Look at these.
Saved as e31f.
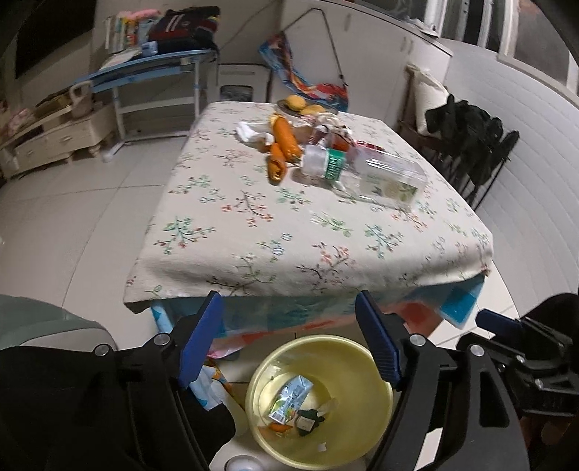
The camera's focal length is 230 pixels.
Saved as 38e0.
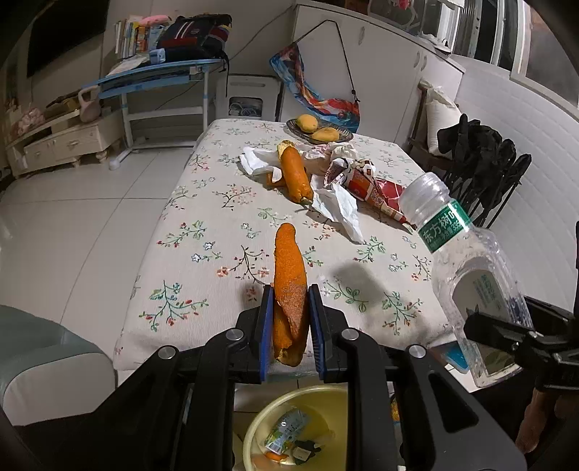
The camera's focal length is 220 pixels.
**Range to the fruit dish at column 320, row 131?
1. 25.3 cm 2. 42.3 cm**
2.

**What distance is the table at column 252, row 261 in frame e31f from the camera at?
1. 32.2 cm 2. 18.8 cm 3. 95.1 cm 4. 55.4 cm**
2.

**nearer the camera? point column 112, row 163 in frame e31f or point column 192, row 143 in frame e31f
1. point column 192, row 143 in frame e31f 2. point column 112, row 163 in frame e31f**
1.

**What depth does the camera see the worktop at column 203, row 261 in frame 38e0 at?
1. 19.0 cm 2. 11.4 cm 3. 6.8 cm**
1.

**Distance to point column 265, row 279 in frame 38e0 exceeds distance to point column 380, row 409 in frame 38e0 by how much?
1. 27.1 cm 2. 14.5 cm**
2.

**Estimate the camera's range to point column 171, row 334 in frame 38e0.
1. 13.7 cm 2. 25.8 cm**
1.

